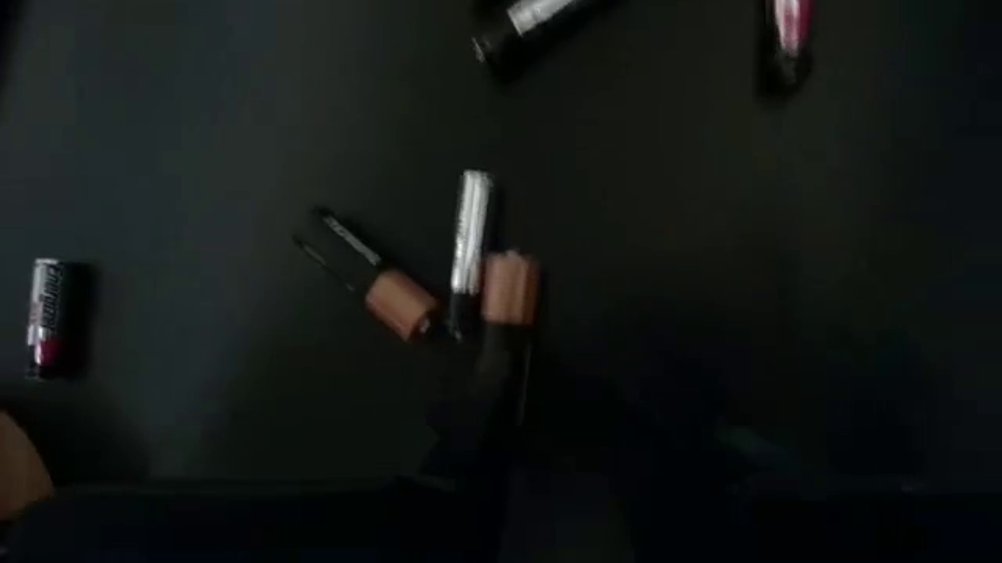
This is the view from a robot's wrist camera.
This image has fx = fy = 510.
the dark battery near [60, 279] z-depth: 183 mm
